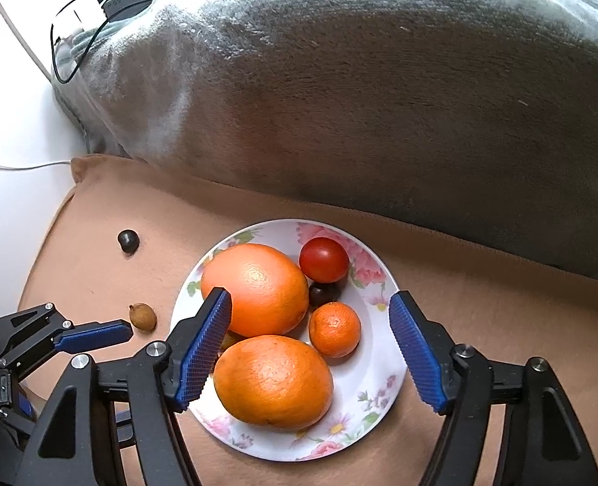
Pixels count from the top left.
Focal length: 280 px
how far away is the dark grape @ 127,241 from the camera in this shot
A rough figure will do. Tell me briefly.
In this image, the depth of the dark grape @ 127,241 is roughly 28 cm.
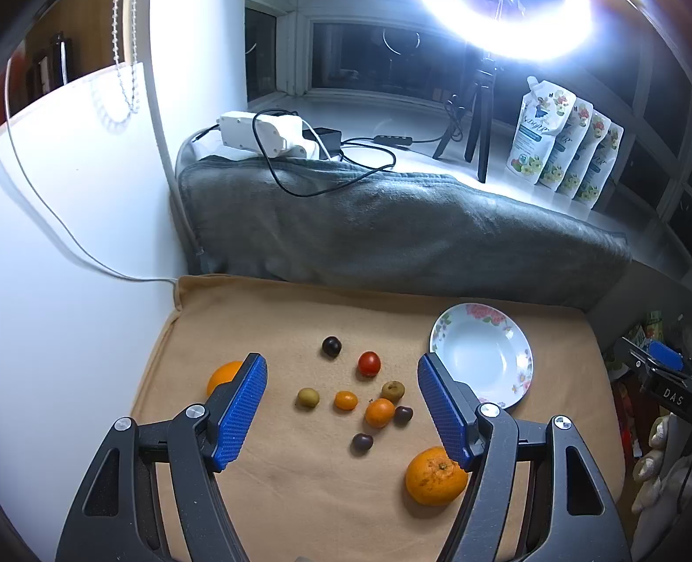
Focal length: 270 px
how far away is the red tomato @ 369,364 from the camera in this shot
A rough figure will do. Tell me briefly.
In this image, the depth of the red tomato @ 369,364 is roughly 34 cm.
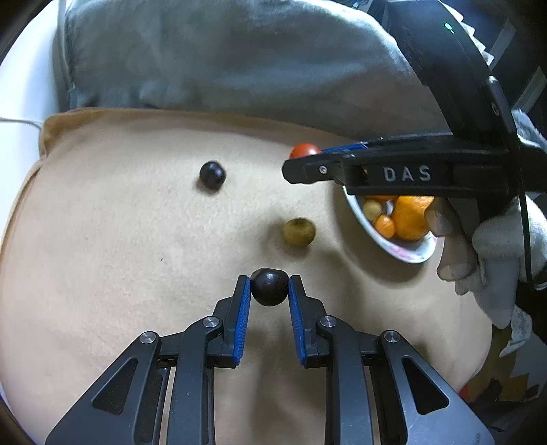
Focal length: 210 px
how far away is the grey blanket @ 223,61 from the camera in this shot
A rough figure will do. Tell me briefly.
In this image, the depth of the grey blanket @ 223,61 is roughly 17 cm.
